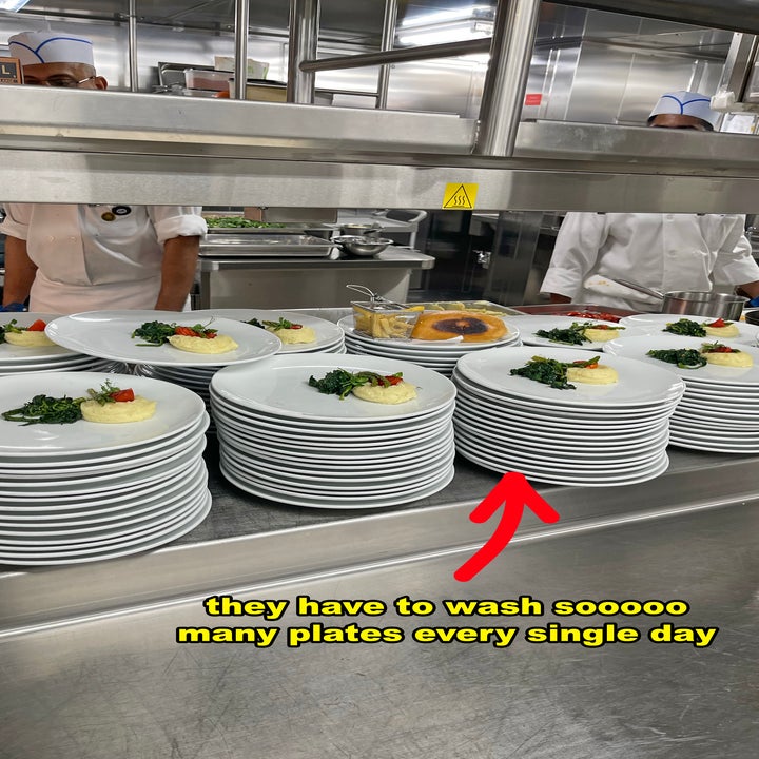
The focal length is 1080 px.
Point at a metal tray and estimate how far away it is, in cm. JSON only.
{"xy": [266, 246], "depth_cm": 328.8}
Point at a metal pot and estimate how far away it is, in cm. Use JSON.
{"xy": [694, 302], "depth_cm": 237.5}
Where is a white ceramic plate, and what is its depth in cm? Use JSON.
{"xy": [326, 426], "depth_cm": 142.4}
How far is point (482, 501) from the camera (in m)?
1.529
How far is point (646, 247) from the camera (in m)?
3.045
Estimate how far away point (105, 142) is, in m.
1.291
